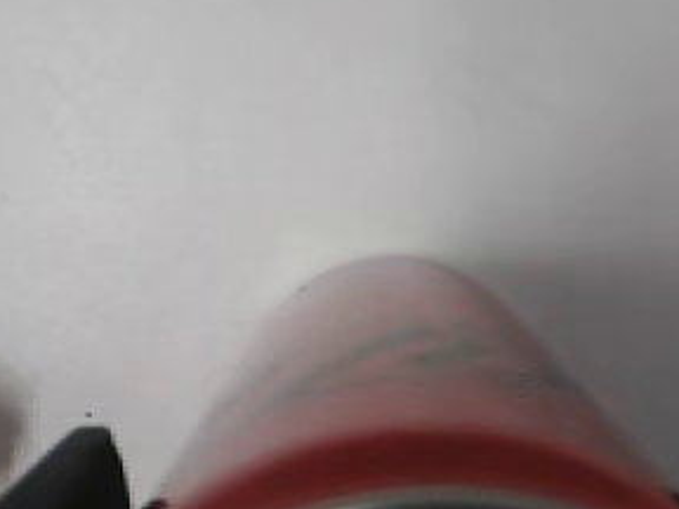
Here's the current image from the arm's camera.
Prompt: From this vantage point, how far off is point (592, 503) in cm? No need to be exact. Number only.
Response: 7

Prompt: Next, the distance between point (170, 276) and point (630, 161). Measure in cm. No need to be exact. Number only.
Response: 8

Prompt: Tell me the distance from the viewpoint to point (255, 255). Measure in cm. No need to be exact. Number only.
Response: 20

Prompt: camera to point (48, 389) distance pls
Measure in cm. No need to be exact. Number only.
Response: 21

